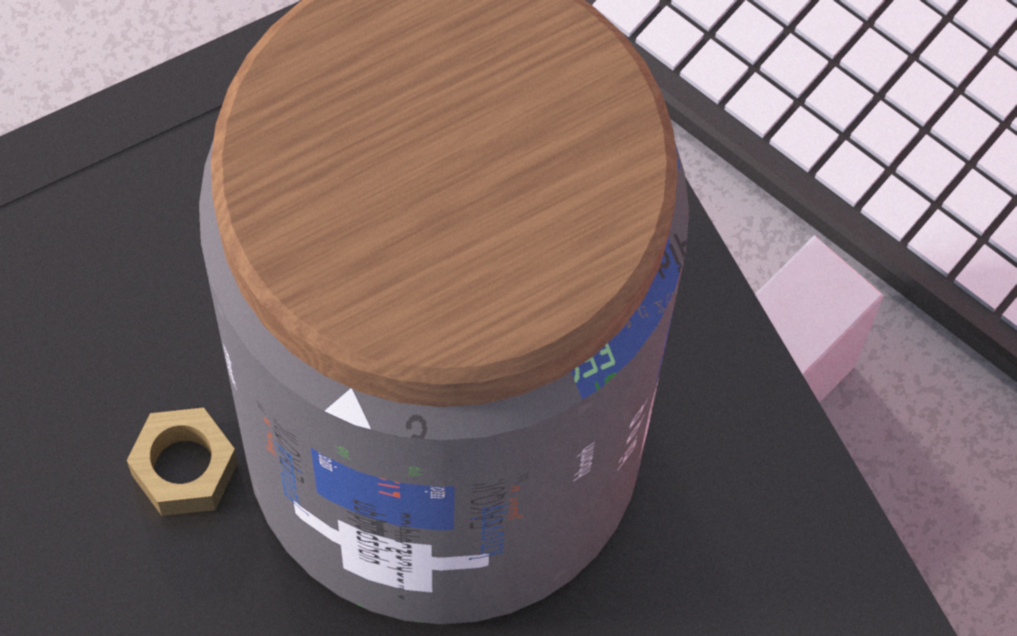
1. Give me the depth of the jar at (443, 291).
[a] 17.6 in
[b] 11.0 in
a
2. the depth at the nut at (172, 432)?
[a] 5.7 in
[b] 11.5 in
[c] 2.9 in
[d] 23.0 in
d
3. Range to pixel (817, 618)?
[a] 22.8 in
[b] 33.1 in
a
